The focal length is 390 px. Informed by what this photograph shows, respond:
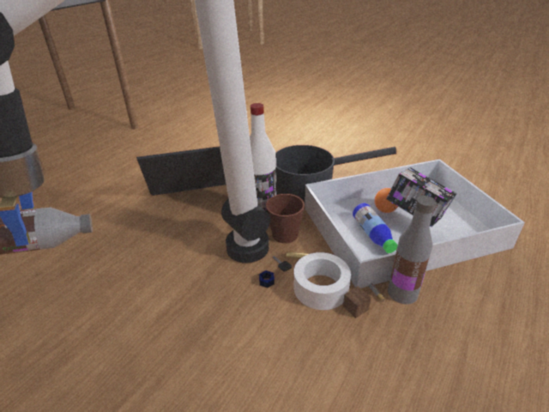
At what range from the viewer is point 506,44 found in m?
2.357

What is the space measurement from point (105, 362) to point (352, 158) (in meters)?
0.750

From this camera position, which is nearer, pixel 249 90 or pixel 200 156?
pixel 200 156

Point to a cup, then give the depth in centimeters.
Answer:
(285,224), 89.2 centimeters

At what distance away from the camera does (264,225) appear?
2.808ft

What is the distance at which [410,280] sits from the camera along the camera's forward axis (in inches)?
29.30

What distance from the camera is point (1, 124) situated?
1.573 feet

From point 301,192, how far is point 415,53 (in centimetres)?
161.8

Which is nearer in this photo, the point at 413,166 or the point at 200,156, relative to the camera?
the point at 200,156

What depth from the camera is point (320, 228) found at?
0.962m

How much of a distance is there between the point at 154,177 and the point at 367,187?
22.35 inches

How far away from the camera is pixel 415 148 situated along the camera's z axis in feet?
4.298

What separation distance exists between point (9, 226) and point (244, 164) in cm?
38.9

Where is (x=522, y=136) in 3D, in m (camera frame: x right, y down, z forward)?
(0.862, -0.240, 1.367)

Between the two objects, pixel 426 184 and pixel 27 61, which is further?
pixel 27 61

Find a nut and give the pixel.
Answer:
[266,282]

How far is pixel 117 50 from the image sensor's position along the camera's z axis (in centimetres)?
131.0

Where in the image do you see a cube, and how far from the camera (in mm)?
(356, 301), 746 mm

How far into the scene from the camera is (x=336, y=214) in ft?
3.356

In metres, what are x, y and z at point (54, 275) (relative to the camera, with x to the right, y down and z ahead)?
(-0.483, 0.153, 0.865)
